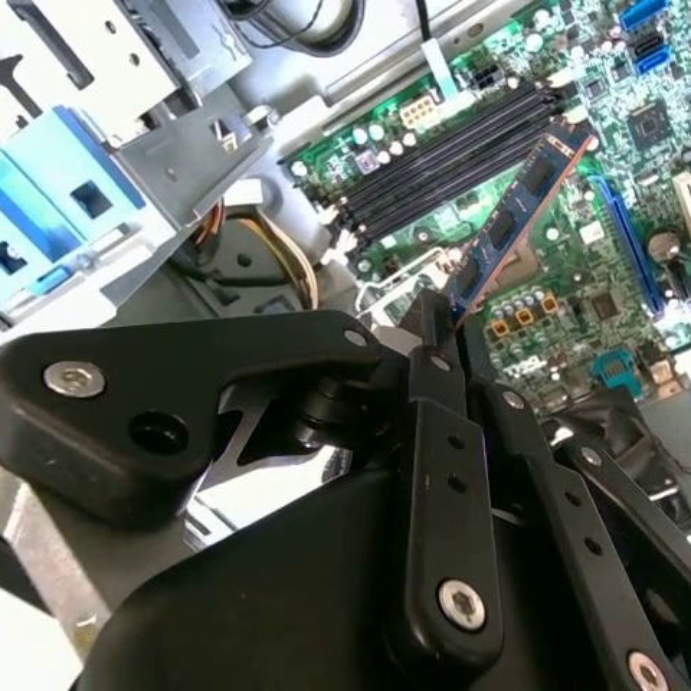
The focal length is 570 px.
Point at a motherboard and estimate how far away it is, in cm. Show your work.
Location: (649, 252)
Edges: (484, 39), (656, 394)
Size in the image = sqrt((656 - 484)^2 + (394 - 39)^2) = 394 px
Actual size: about 25.2 cm
Distance from the camera = focal length * actual size / size in the image = 570 * 25.2 / 394 = 36.5 cm
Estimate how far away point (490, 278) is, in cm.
15.4
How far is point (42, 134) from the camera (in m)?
0.182
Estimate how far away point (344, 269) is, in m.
0.385
